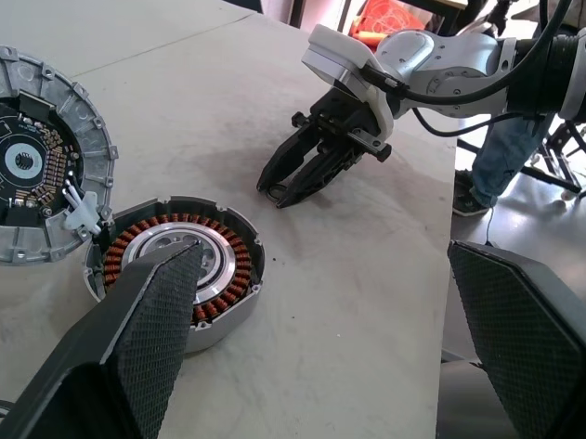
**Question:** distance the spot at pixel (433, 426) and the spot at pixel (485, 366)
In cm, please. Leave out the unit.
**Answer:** 12.3

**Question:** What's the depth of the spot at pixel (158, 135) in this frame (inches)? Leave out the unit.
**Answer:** 12.2

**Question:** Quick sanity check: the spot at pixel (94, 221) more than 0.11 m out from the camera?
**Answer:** Yes

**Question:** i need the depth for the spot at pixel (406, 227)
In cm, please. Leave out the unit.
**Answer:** 29.3

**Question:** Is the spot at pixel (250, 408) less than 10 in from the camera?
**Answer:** Yes

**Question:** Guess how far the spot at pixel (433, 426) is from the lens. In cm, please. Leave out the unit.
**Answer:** 18.1

